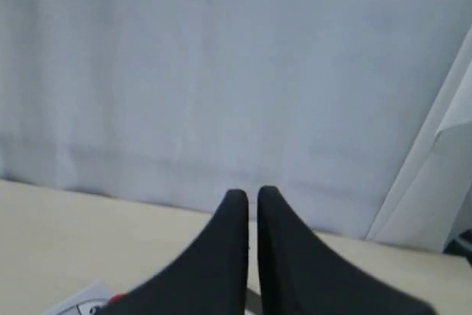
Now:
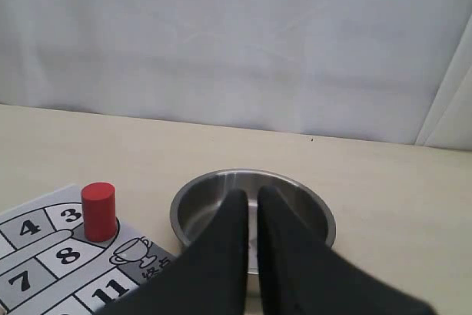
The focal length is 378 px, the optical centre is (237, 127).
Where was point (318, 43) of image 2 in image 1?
[293, 160]
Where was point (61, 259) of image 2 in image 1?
out of view
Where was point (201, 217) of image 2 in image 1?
out of view
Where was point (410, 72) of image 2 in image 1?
[364, 186]
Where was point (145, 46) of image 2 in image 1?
[156, 151]
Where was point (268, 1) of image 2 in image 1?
[255, 128]
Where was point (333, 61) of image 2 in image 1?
[304, 173]
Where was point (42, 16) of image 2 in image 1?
[76, 124]
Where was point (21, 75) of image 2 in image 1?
[54, 164]
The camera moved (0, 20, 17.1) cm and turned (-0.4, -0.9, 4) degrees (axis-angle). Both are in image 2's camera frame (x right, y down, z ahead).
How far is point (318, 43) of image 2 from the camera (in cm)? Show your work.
Same point in image 1: (293, 160)
Lens distortion: small
With the camera's turn undone = (293, 160) rotated by (0.4, 0.9, -4) degrees = (301, 153)
Parallax in y = 153 - 43 = 110 px
Pixels from centre = 153 - 127 = 26 px
Depth = (focal length * move down - pixels from centre * move ahead) / parallax = (378 * 20 - 26 * 17.1) / 110 = (7560 - 444.6) / 110 = 7115.4 / 110 = 64.7 cm
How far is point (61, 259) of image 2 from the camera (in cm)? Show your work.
Same point in image 1: out of view, so can't triangulate
Depth ~ 38.9 cm
